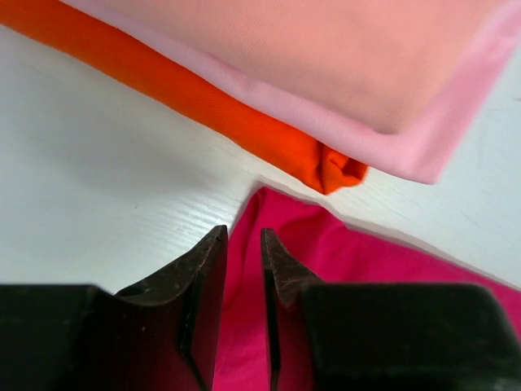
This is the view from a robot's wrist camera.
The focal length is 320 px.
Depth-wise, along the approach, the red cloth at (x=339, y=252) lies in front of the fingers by 1.4 centimetres.
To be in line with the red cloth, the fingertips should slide 5.6 centimetres to the right.
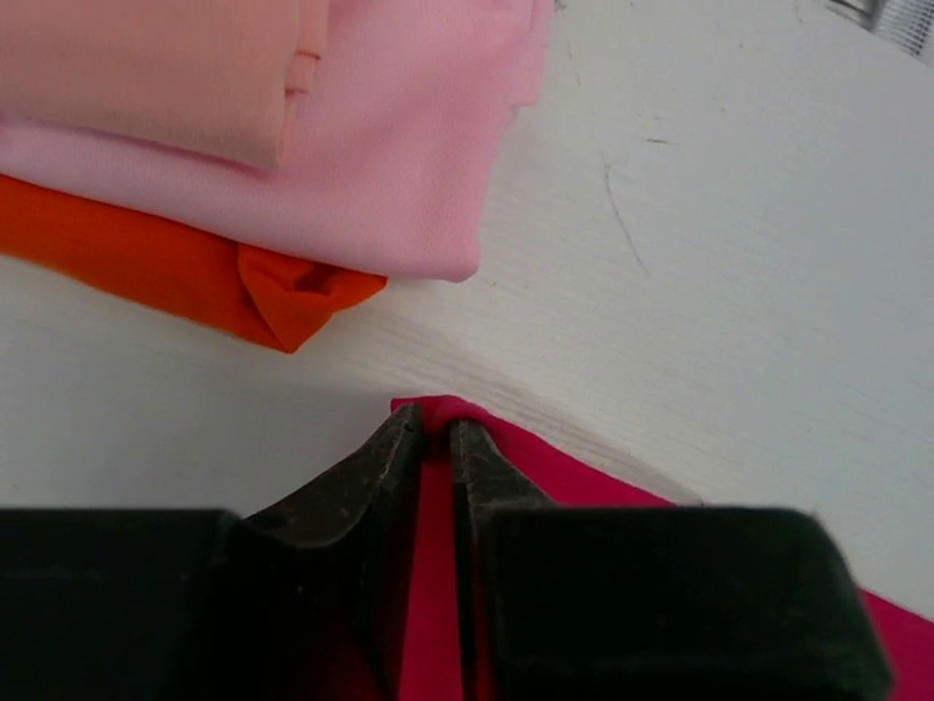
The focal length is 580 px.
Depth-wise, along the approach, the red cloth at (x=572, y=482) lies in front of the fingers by 0.6 centimetres.
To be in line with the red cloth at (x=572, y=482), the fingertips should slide 4.4 centimetres to the right.
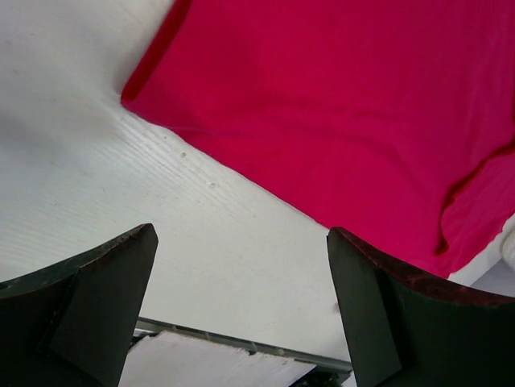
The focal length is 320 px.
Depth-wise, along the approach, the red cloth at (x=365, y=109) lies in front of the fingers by 12.6 centimetres.
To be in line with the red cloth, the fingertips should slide 9.3 centimetres to the right.
